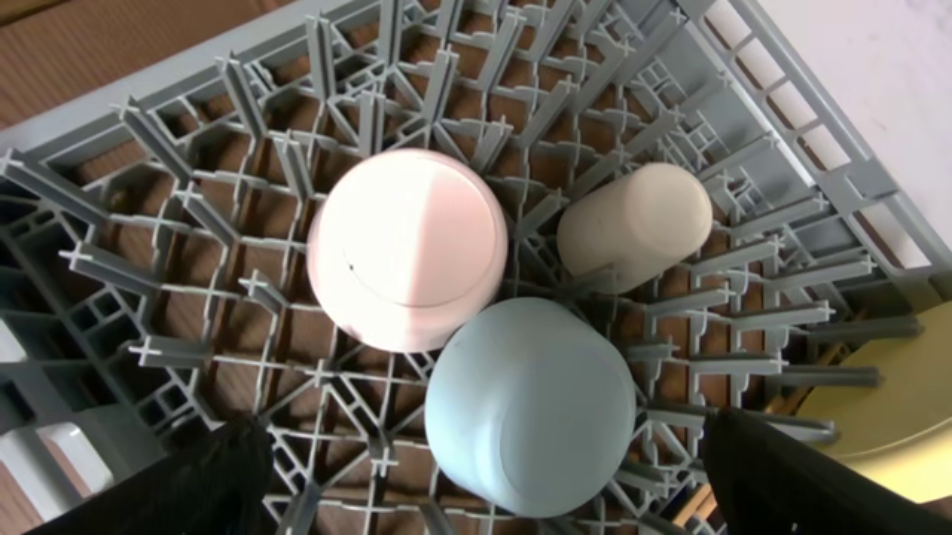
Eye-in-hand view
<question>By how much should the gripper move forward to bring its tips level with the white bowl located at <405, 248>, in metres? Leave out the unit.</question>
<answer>0.156</answer>
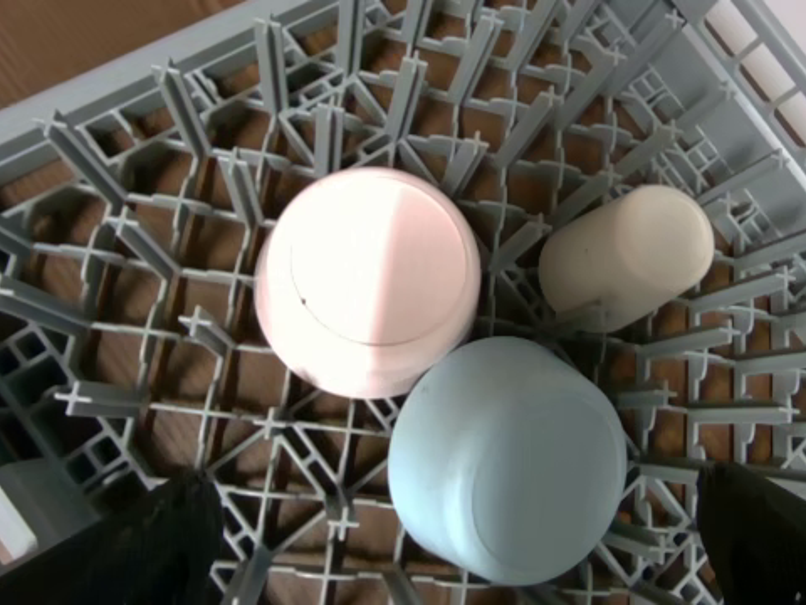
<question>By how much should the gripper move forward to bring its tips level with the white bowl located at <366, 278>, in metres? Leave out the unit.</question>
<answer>0.157</answer>
